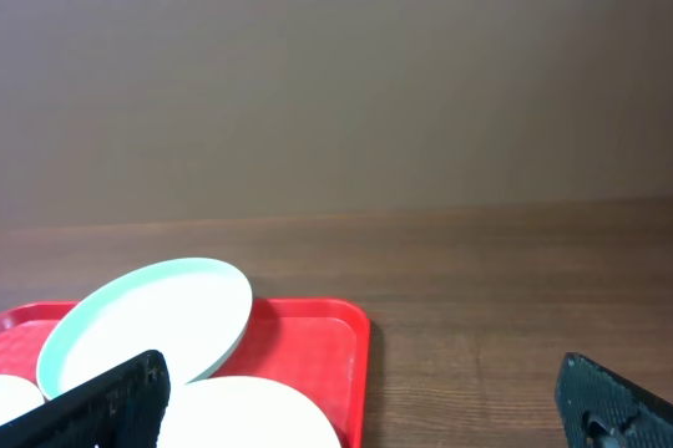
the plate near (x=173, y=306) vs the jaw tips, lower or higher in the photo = higher
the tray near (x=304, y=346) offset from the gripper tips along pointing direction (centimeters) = 21.3
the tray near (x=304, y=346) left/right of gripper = left
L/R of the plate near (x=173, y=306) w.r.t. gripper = left
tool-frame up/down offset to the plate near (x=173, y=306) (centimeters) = down 18.3
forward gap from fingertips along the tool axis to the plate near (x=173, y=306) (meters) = 0.271
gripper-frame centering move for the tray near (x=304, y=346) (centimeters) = left 5.4, down 18.2
